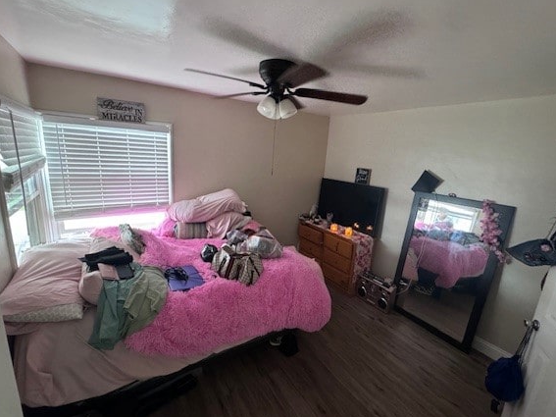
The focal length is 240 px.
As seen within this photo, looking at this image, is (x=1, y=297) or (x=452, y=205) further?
(x=452, y=205)

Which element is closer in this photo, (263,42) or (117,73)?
(263,42)

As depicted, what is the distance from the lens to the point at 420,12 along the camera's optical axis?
41.2 inches

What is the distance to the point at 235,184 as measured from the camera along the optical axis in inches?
134

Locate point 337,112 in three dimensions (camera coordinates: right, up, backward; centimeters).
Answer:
(85, 136, -346)

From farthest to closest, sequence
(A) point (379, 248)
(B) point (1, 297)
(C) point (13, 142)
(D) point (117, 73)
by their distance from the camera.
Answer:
(A) point (379, 248)
(D) point (117, 73)
(C) point (13, 142)
(B) point (1, 297)

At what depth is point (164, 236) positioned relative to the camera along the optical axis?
2.73 metres

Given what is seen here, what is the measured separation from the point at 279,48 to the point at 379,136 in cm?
210

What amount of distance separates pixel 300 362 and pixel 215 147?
2.57m

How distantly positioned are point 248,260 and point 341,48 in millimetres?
1581

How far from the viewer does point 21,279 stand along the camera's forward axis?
1.42 m

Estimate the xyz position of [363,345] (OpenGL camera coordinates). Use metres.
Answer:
(0.81, -1.30, -2.29)

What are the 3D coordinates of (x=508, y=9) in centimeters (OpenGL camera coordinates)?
(93, 80, -98)

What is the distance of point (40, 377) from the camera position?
123cm

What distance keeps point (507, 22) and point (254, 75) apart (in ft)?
5.22

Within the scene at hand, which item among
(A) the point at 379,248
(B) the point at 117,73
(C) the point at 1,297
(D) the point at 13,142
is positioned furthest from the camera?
(A) the point at 379,248

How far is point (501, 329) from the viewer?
222cm

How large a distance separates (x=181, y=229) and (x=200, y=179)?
2.37ft

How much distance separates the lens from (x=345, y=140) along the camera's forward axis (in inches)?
142

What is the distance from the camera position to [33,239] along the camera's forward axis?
6.83 ft

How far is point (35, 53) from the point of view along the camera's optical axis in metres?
1.90

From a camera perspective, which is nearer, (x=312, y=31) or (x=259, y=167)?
(x=312, y=31)

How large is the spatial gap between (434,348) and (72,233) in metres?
3.83
